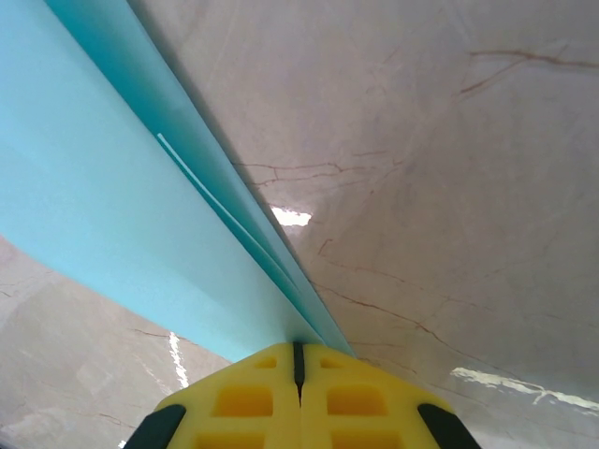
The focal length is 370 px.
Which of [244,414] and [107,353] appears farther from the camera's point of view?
[107,353]

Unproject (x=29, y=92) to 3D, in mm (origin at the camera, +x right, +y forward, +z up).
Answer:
(-61, 83, 31)

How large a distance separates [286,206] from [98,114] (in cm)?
4.5

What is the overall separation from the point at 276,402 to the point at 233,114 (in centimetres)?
5.3

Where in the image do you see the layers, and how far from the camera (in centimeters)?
[112,187], 8.8 centimeters

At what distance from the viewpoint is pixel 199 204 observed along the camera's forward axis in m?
0.080

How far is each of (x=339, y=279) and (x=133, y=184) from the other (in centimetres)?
5.2

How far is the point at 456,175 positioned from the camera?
0.059 meters

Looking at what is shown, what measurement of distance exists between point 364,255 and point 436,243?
0.014 metres

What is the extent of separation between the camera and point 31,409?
201 millimetres

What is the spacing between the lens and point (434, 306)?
0.235ft

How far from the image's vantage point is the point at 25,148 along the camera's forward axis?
0.094 meters

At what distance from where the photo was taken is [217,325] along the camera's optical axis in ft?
0.322

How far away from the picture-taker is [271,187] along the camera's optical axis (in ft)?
0.243

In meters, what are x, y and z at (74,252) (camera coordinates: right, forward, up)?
(-0.066, 0.109, -0.008)

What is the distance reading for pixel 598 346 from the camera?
2.47 inches

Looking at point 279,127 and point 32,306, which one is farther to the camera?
point 32,306

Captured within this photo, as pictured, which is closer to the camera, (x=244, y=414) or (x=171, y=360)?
(x=244, y=414)
